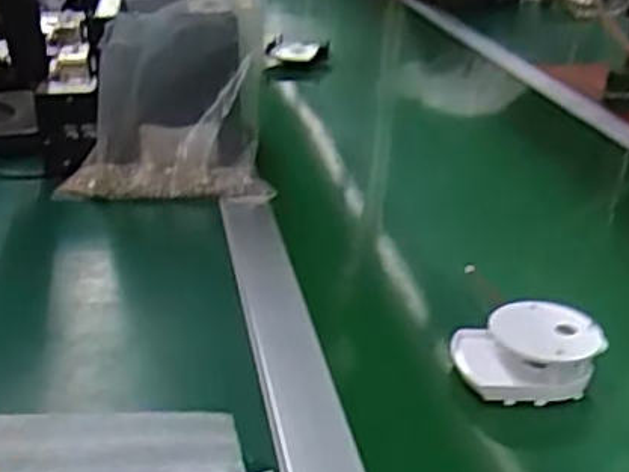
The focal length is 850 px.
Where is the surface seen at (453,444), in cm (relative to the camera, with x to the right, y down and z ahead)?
(20.4, 30.7, 125.6)

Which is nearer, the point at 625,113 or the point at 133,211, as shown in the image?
the point at 133,211

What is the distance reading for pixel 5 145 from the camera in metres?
0.81

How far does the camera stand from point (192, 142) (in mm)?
744

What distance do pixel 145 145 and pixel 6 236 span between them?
142 millimetres

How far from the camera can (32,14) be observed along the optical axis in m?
0.82

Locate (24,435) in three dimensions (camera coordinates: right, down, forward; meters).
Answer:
(-0.147, 0.101, 0.427)

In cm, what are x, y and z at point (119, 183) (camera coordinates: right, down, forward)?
(-17.1, -4.7, 74.3)

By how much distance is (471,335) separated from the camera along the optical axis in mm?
535

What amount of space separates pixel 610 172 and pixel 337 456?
2.316 ft

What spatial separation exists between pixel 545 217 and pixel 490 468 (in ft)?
1.18

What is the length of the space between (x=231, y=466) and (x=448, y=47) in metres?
1.20

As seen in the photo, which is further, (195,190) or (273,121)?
(273,121)

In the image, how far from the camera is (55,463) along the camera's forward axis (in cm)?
41.3

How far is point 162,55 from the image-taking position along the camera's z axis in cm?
69.3

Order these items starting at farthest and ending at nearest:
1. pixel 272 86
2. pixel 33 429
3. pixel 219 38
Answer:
pixel 272 86 → pixel 219 38 → pixel 33 429

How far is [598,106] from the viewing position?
103.3cm

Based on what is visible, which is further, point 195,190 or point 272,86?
point 272,86

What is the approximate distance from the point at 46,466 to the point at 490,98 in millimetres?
1412

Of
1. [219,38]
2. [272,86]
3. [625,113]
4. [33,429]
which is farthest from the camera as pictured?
[272,86]

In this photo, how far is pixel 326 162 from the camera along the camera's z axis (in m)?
1.29

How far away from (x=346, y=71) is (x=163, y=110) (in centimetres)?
75.4

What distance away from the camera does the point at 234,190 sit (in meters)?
0.74
